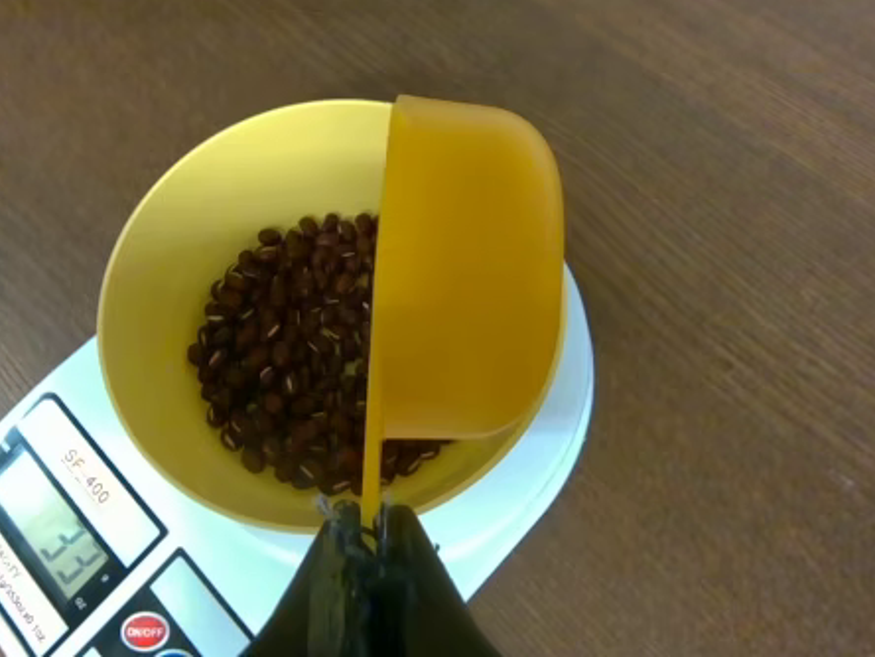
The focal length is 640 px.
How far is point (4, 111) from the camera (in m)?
0.302
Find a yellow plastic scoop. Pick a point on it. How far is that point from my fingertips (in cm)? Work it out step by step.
Where the fingertips would meet: at (379, 536), depth ≈ 9.5 cm
Yellow plastic scoop: at (468, 269), depth ≈ 11.4 cm
Forward = object depth − fingertip depth = 11.4 − 9.5 = 1.9 cm
Right of the fingertips ≈ 1.6 cm
Down from the fingertips ≈ -4.0 cm
Distance = √(forward² + right² + down²) = √(1.9² + 1.6² + (-4.0)²) = 4.7 cm
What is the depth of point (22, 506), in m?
0.211
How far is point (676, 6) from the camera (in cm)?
30.6
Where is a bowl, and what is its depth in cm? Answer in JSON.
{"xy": [288, 166], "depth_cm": 19.8}
